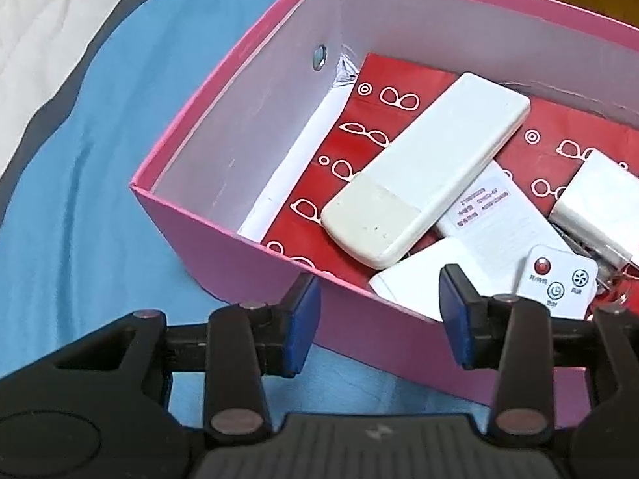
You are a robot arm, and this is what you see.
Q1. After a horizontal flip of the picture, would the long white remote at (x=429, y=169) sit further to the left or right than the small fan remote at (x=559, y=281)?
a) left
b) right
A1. b)

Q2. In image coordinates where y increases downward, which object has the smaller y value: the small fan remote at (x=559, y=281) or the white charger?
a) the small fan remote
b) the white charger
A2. b)

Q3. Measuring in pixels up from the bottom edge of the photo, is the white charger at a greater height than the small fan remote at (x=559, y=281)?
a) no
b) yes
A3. b)

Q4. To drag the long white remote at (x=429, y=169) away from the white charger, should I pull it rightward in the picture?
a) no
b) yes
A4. a)

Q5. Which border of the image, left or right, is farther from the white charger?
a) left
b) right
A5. a)

